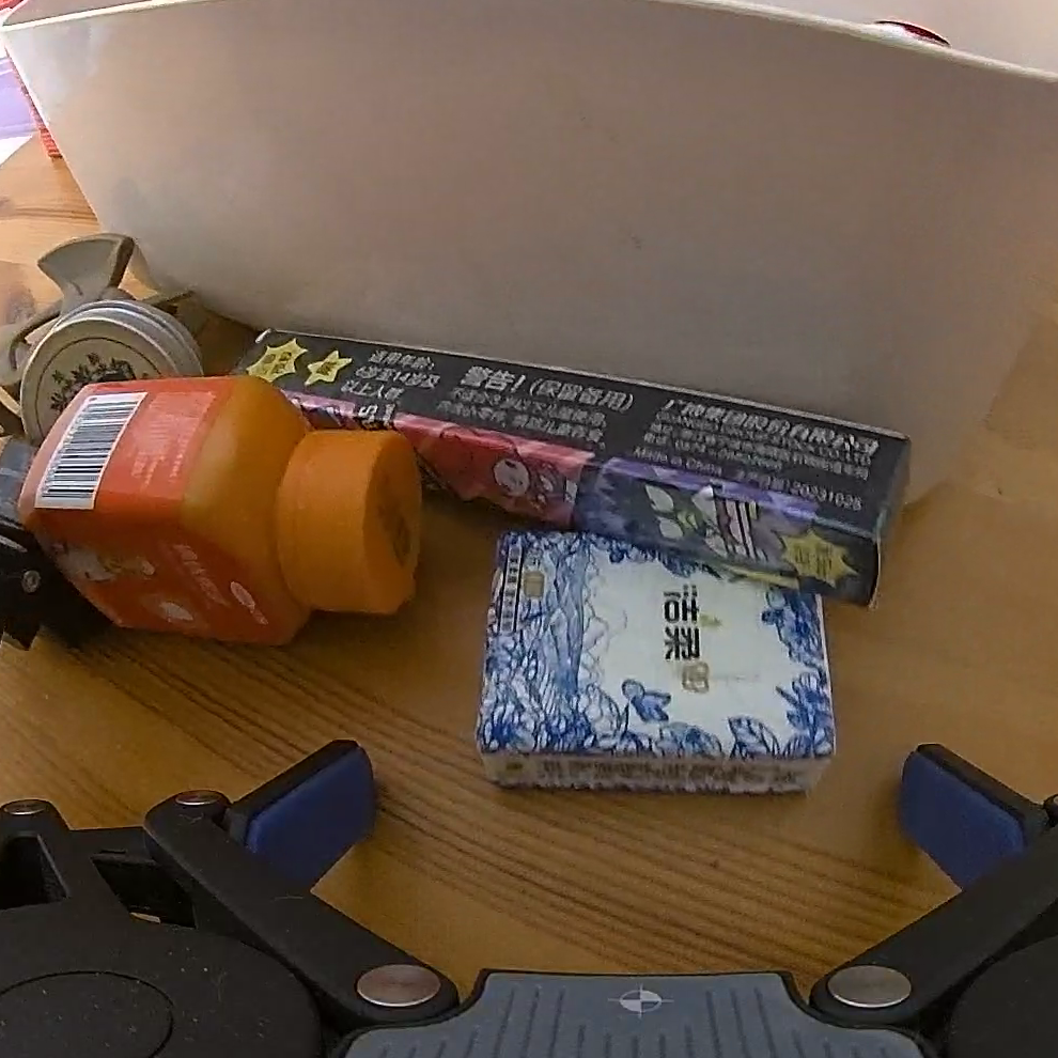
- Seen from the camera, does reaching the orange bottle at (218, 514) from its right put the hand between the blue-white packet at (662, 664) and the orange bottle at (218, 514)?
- Yes.
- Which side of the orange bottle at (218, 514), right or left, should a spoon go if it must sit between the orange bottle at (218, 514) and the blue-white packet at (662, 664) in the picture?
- Right.
